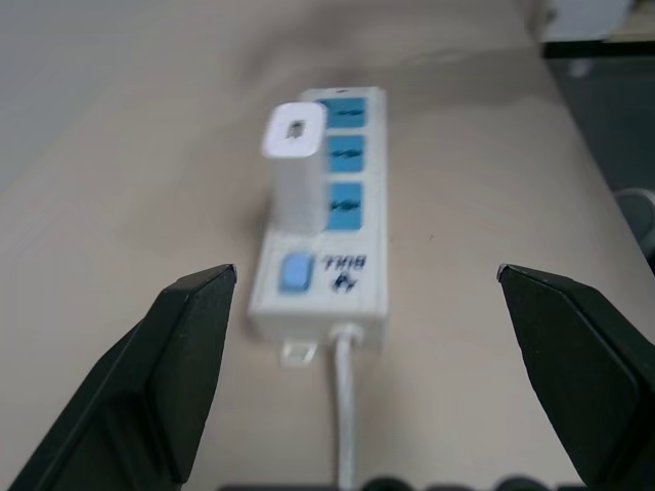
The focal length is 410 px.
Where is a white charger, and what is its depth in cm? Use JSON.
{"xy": [293, 169], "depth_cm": 15.8}
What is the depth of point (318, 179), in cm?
16.6
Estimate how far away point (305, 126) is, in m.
0.16
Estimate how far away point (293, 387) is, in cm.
18.0
